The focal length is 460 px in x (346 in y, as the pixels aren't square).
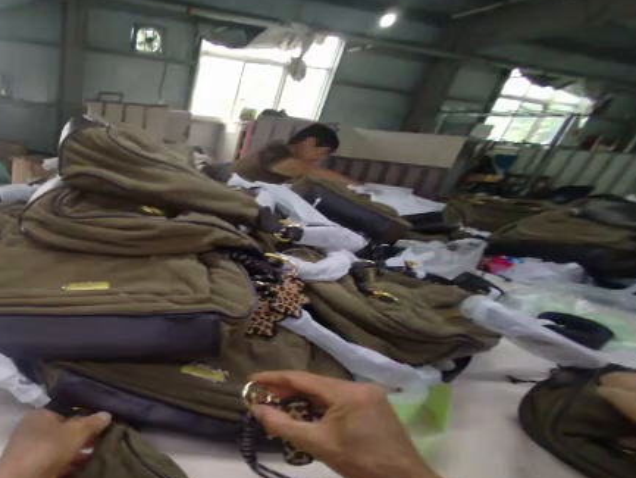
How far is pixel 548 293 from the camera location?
1142mm

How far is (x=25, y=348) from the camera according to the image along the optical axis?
34.1 centimetres

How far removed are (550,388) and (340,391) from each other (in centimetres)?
38.5

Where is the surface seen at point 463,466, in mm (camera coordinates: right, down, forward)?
(134, 288, 493)

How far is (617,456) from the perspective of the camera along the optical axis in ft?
1.893

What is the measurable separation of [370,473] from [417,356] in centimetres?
24.9

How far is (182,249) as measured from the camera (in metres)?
0.445

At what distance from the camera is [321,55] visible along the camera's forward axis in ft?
29.917

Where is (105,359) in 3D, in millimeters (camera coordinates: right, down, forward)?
(-179, 142, 370)

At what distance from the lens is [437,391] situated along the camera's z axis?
0.574 meters

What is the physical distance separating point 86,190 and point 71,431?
0.983 ft

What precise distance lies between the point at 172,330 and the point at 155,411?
98mm

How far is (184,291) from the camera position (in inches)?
16.00

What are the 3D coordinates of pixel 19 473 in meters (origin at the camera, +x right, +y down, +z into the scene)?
(-0.163, 0.182, 0.208)

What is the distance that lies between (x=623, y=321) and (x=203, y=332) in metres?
0.952

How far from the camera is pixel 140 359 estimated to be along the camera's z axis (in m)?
0.379

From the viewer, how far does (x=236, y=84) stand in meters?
8.144
